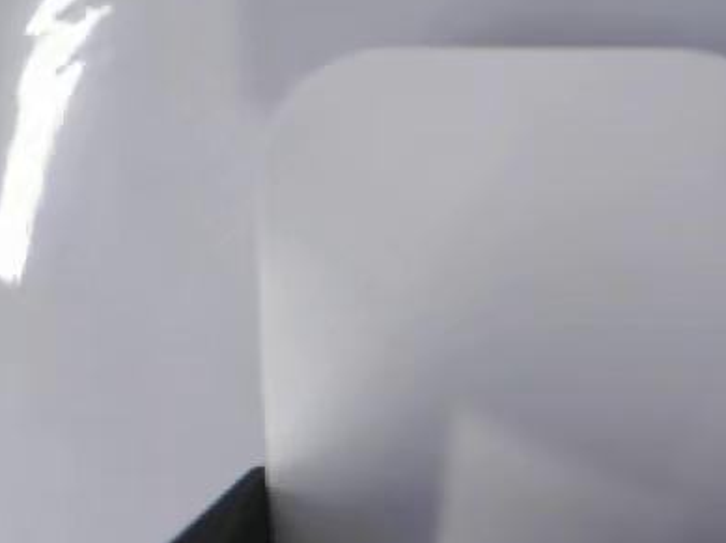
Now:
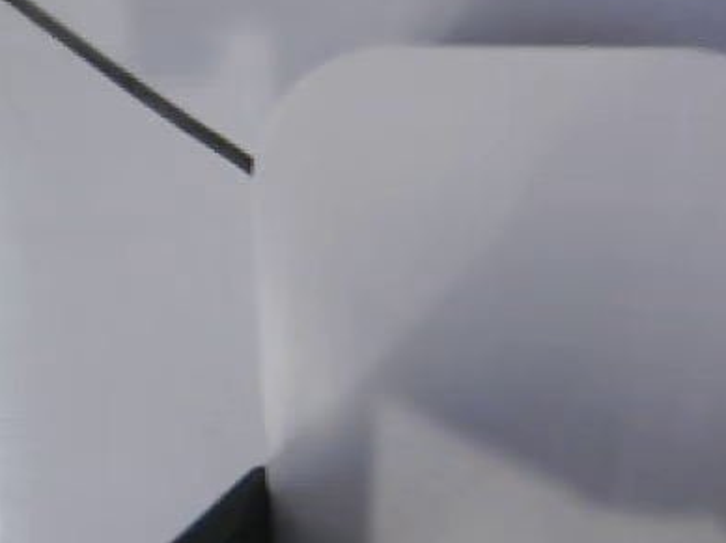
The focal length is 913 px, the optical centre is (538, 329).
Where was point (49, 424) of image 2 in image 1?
out of view
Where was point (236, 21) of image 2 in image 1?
out of view
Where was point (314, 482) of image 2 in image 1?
moved
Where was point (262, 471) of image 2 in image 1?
on the gripper
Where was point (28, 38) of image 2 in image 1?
out of view
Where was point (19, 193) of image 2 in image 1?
out of view
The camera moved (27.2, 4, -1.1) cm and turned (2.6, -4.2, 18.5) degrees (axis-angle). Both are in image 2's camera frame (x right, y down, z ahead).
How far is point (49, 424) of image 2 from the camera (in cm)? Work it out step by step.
In image 1: out of view, so can't triangulate
Depth ≈ 14.9 cm
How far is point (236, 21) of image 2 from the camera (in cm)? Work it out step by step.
In image 1: out of view, so can't triangulate
Depth ≈ 13.0 cm
